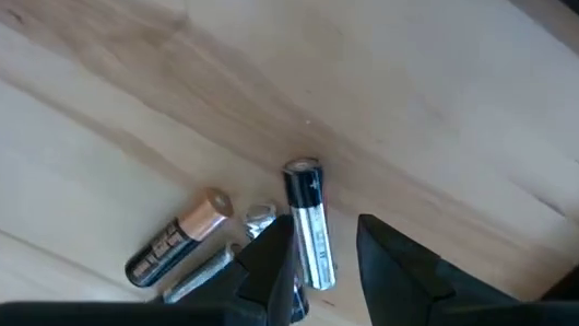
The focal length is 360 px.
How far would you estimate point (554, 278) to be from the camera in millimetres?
147

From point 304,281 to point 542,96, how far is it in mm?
106

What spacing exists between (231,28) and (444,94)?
0.243ft

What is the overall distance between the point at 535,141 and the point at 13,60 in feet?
0.598

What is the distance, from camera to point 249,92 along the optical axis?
0.121 m

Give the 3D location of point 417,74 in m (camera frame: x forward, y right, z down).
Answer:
(0.118, 0.043, -0.029)

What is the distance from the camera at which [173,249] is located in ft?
0.424

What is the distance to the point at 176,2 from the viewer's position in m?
0.111

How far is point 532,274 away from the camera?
147mm

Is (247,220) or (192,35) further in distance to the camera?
(247,220)

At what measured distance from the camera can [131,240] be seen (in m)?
0.142

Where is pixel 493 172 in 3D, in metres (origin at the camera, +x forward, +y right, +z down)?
(0.130, 0.075, 0.003)

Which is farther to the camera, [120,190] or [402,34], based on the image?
[120,190]

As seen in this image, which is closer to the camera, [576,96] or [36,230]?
[576,96]

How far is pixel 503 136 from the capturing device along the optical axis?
125mm

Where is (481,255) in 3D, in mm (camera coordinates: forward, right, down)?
(143, 78, 38)

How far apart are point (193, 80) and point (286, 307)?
0.078 m

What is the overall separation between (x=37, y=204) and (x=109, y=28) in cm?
7.5

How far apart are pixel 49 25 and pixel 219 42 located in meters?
0.054

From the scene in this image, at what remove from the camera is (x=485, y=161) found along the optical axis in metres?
0.129

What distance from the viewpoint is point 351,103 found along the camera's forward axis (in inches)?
4.80
